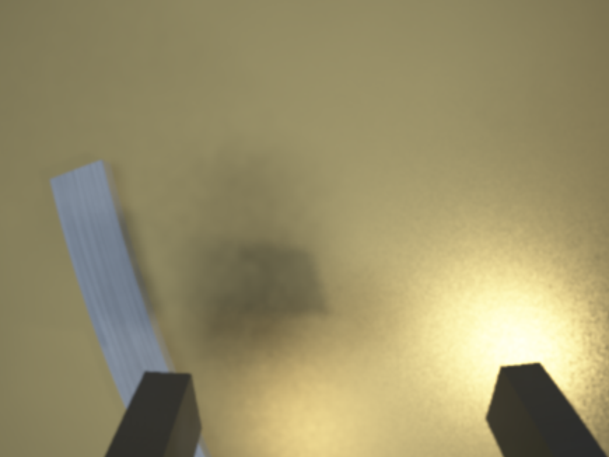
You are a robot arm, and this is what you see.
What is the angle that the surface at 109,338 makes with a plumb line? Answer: 90°
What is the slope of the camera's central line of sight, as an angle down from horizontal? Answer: 83°
